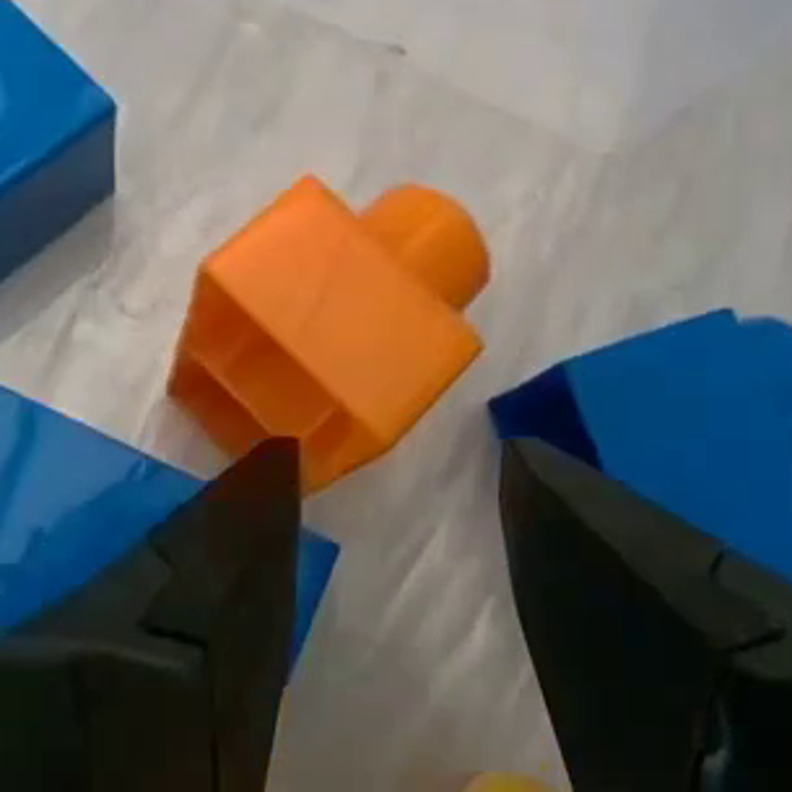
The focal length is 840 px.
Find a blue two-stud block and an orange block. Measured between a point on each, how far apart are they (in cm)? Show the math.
Blue two-stud block: at (11, 502), depth ≈ 11.7 cm
Orange block: at (328, 346), depth ≈ 10.3 cm
Difference across the image ≈ 4.9 cm
Depth difference = 11.7 − 10.3 = 1.4 cm
Total distance = √(difference across the image² + depth difference²) = √(4.9² + 1.4²) = 5.1 cm
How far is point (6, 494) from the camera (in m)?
0.117
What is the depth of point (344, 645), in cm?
15.4
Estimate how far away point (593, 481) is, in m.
0.089
